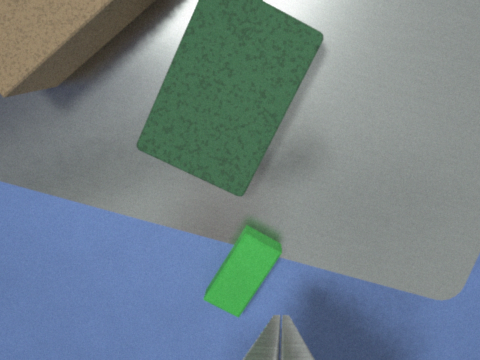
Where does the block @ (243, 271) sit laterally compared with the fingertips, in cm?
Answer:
2.5 cm to the left
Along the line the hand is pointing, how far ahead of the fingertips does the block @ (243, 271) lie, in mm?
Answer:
~92 mm
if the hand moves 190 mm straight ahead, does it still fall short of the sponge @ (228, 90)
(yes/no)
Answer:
no
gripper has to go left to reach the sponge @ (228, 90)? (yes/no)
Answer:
yes
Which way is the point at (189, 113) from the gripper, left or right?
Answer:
left
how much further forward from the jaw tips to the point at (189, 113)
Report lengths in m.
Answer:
~0.084 m
